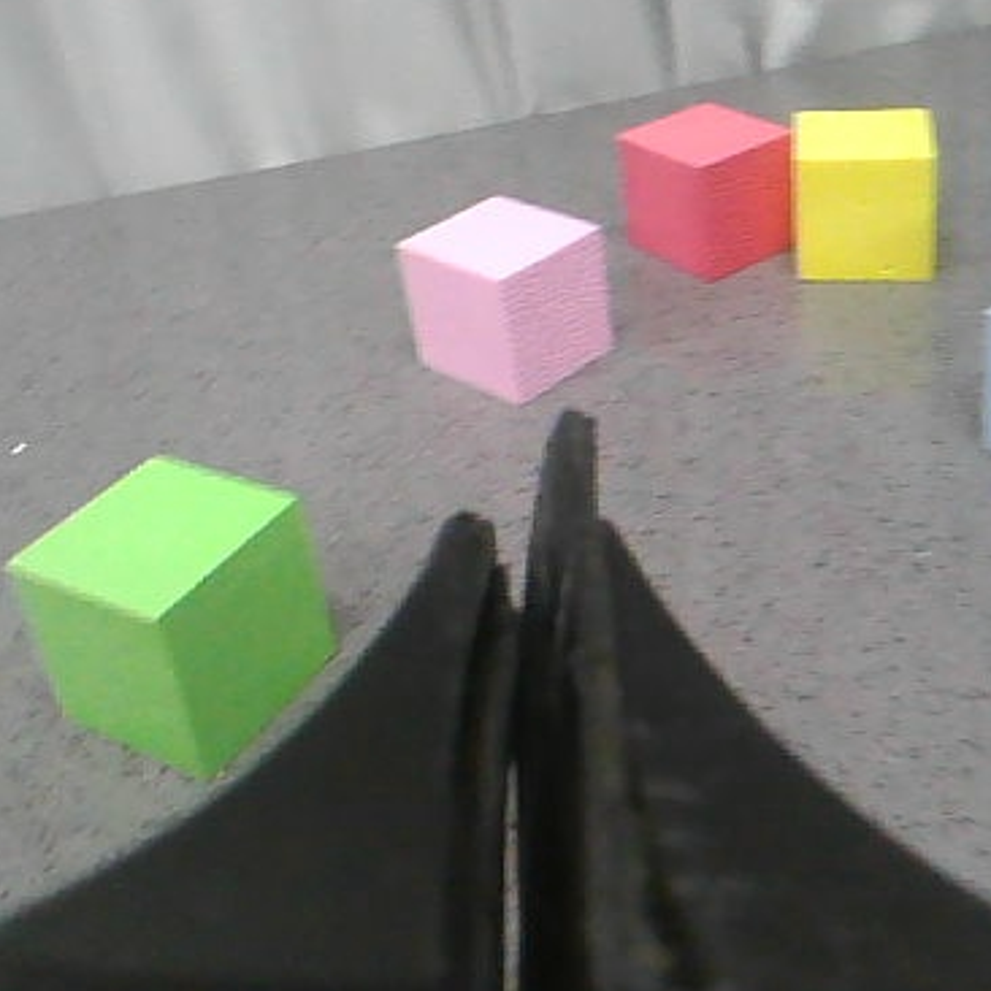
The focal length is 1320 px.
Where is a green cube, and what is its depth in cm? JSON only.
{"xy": [171, 599], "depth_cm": 36.4}
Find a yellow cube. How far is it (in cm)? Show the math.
Pixel: (862, 161)
Opposite edges: (865, 112), (865, 277)
Apparent size = 277 - 112 = 165 px
Real size: about 7.8 cm
Depth = focal length * real size / apparent size = 1320 * 7.8 / 165 = 62.4 cm
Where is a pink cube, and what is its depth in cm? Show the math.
Pixel: (502, 277)
Opposite edges: (413, 319), (604, 280)
Apparent size = sqrt((604 - 413)^2 + (319 - 280)^2) = 195 px
Real size: about 8.4 cm
Depth = focal length * real size / apparent size = 1320 * 8.4 / 195 = 56.9 cm
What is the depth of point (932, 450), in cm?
49.3
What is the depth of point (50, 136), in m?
0.793
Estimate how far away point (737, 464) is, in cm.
49.7
